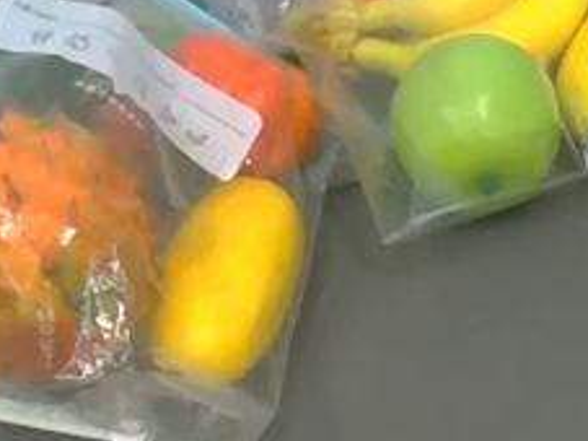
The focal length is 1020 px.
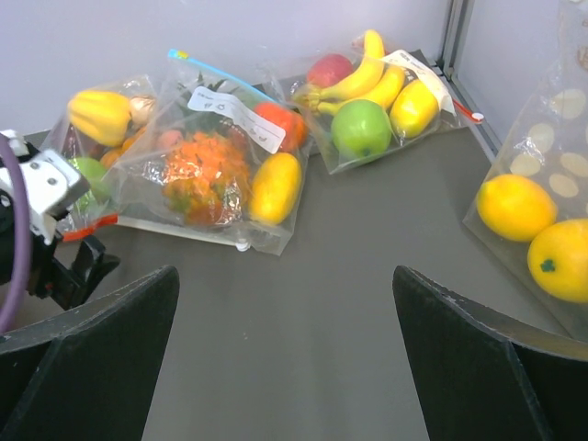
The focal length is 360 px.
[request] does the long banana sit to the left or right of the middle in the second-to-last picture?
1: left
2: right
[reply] 2: right
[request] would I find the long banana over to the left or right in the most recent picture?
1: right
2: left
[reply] 1: right
